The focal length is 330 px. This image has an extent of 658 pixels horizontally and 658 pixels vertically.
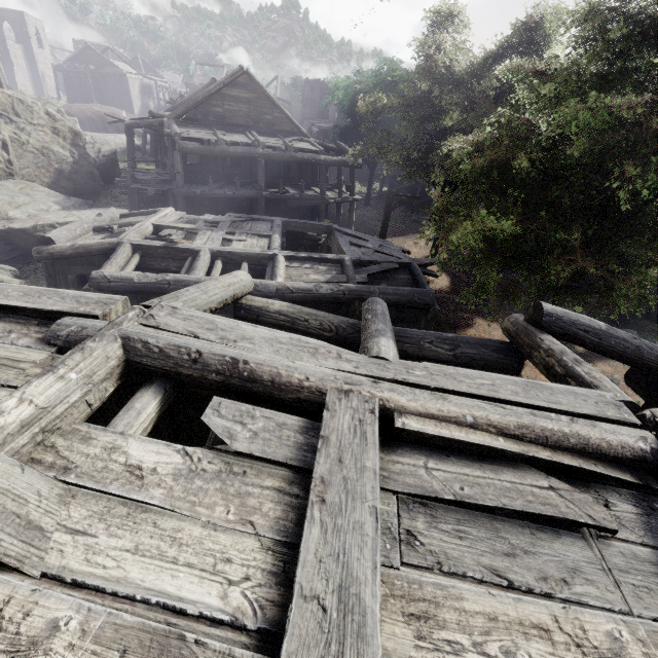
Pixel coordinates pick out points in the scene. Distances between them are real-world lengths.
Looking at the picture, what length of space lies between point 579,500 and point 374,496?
138 cm

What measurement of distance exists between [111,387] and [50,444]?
1.86ft

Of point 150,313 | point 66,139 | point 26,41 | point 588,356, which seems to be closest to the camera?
point 150,313

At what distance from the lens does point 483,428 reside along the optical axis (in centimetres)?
241

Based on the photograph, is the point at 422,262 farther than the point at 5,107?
No

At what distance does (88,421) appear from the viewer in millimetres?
3926

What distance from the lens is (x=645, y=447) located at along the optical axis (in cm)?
238

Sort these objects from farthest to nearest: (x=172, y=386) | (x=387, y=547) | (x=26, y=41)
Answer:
(x=26, y=41) > (x=172, y=386) > (x=387, y=547)

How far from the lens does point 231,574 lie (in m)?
1.58

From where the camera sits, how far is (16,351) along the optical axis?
2.60 meters

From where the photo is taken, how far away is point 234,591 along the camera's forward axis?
1521mm

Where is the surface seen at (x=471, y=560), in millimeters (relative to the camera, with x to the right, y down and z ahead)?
(763, 1242, 1763)

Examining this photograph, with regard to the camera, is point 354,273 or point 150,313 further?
point 354,273

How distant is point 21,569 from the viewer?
57.8 inches

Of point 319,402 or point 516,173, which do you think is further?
point 516,173

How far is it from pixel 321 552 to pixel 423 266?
37.9 feet

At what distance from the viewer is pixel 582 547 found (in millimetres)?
1898

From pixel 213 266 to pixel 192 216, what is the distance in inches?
203

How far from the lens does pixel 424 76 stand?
15.5m

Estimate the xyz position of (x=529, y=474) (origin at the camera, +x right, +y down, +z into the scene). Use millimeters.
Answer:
(1363, 986, 2230)

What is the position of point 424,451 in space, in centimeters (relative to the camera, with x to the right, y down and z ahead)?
(66, 86, 229)

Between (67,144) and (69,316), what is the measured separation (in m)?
25.0

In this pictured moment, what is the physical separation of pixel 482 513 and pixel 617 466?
122 centimetres
